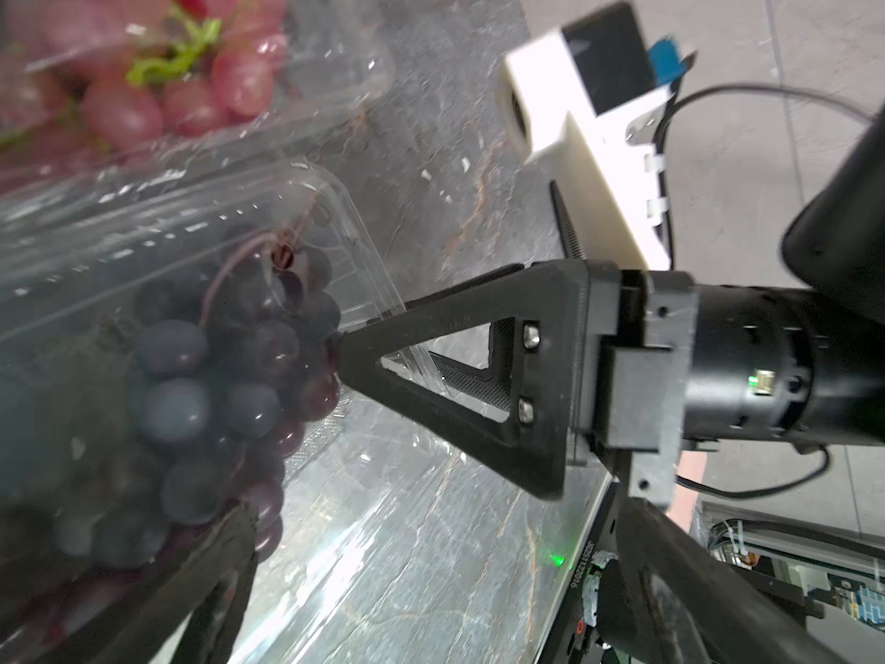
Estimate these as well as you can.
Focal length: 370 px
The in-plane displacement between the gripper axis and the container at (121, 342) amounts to 12 centimeters to the left and 2 centimeters up.
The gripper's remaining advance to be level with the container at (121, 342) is 6 centimeters.
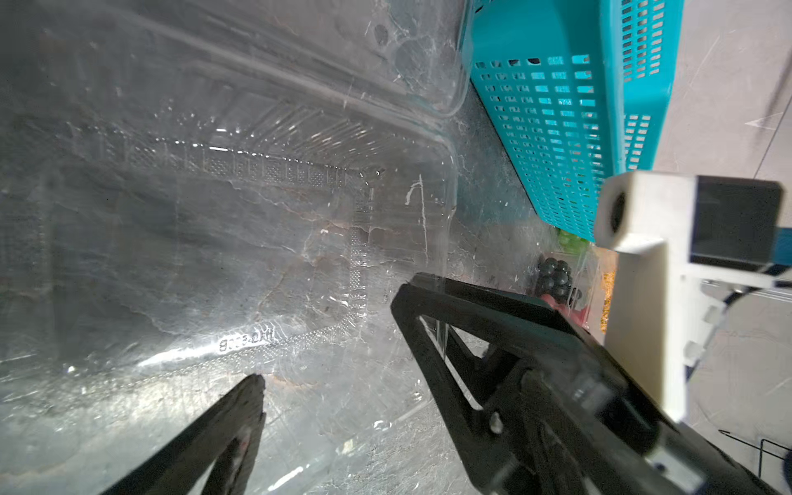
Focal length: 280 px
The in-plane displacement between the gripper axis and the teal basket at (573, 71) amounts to 11 centimeters to the right and 10 centimeters up.
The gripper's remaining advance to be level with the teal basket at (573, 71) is 12 centimeters.
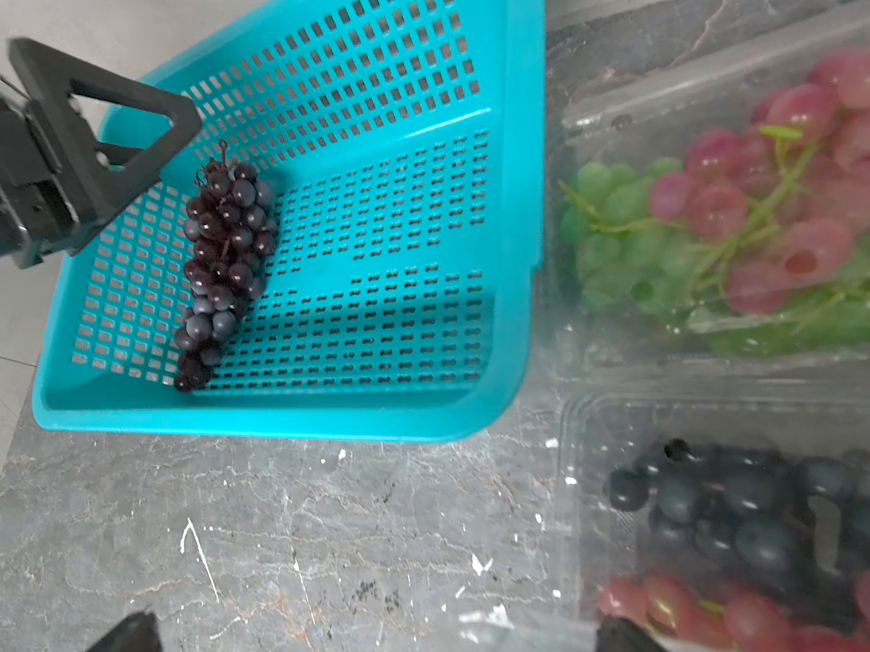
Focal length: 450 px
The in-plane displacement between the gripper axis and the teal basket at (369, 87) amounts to 1 centimeter to the left and 12 centimeters up.
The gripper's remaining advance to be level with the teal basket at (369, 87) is 30 centimeters.
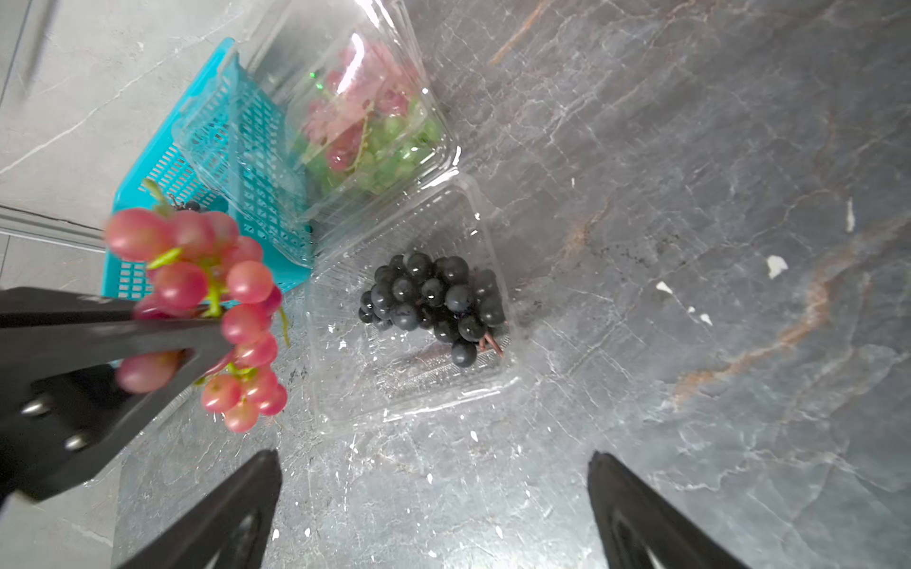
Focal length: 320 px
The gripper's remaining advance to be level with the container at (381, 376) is 16 centimeters.
